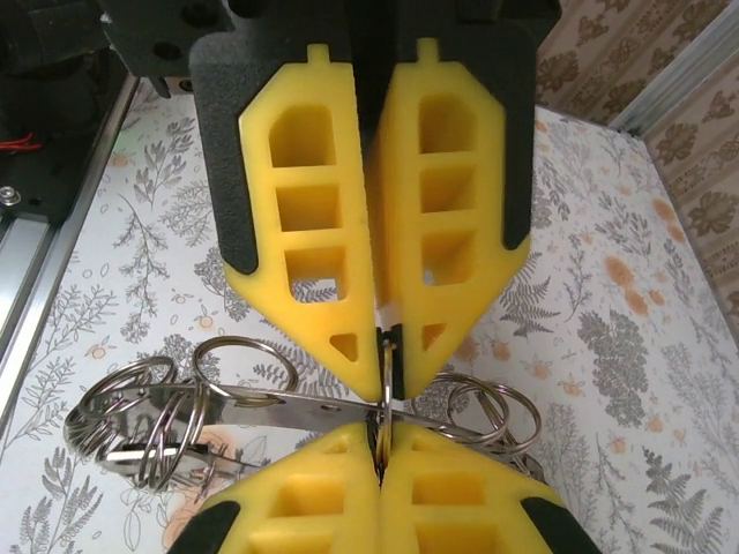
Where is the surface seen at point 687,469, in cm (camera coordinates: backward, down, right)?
(-42.2, 18.2, 29.8)

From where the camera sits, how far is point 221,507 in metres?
0.06

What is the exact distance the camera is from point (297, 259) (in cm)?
8.4

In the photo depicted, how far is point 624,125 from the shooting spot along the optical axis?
2.544ft

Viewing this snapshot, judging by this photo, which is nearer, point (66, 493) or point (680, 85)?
point (66, 493)

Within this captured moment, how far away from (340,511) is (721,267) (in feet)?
2.39

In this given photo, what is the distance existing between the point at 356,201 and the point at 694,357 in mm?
568

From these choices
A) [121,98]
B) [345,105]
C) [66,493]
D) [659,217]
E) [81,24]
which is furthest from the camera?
[659,217]

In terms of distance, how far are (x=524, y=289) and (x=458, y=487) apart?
16.51 inches

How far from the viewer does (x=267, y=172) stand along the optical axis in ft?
0.26

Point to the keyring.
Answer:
[387,373]

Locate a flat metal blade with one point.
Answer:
[289, 404]

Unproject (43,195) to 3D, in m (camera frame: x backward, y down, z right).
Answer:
(-0.334, -0.061, -0.247)

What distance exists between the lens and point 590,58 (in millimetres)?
685

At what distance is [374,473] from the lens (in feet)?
0.23

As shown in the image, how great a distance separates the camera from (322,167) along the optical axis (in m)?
0.08

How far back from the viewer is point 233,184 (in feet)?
0.26

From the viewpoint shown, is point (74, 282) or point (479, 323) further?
point (479, 323)

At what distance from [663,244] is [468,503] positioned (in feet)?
2.12
